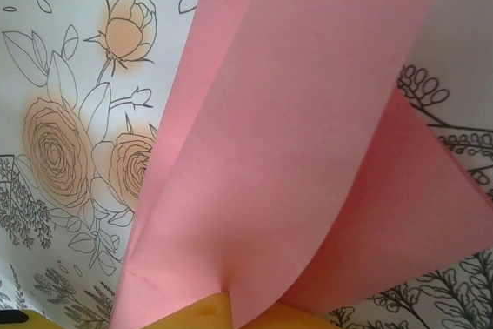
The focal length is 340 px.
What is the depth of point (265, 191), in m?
0.071
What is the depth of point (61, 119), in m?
0.111
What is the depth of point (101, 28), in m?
0.091
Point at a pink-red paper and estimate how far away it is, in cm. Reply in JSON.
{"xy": [294, 55], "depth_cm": 6.1}
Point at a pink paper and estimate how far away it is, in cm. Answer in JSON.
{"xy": [248, 203], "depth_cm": 7.4}
